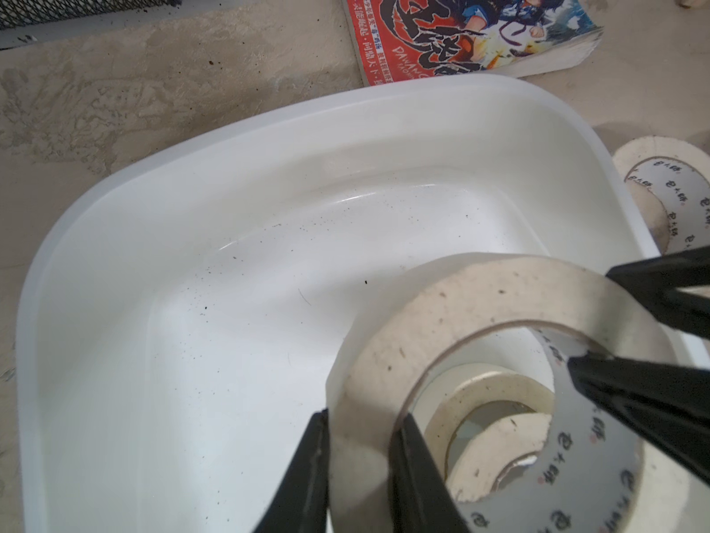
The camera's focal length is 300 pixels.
Q: Find the depth of the box at pixel (x=228, y=138). I need it in centimeters.
A: 15.9
Q: Of point (x=546, y=117) and the red comic book at pixel (x=459, y=41), which is a longer way from the camera?
A: red comic book at pixel (x=459, y=41)
Q: please estimate depth for point (x=50, y=40)
I need it in centimeters.
A: 26.3
Q: What's the depth to point (x=130, y=485), in centimeters?
A: 18.9
